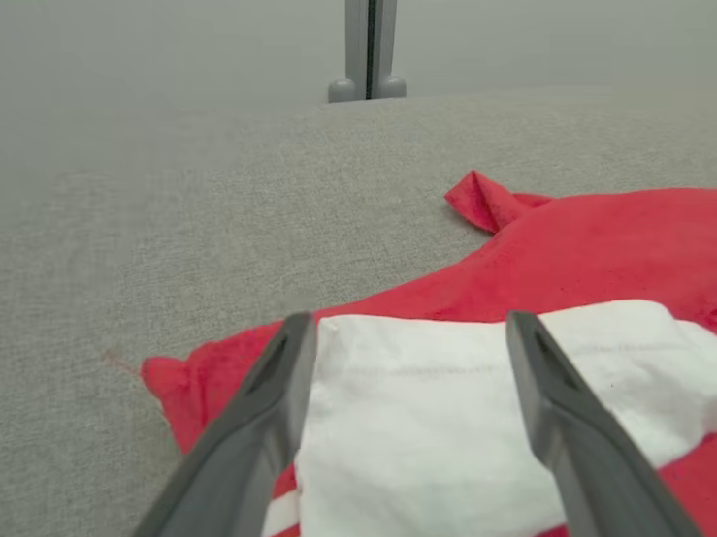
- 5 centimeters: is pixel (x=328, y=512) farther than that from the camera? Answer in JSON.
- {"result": true}
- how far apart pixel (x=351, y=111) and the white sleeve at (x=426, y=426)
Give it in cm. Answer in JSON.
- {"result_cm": 27.7}
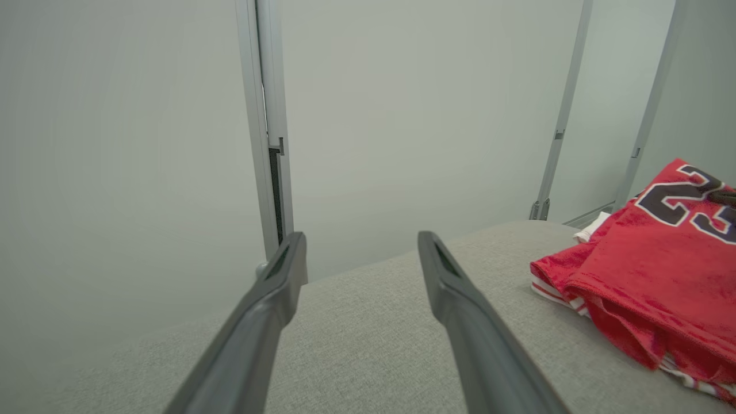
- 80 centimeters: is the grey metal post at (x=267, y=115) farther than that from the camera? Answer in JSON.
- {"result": false}
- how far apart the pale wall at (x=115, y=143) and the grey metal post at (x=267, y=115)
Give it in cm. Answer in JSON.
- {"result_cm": 24.7}
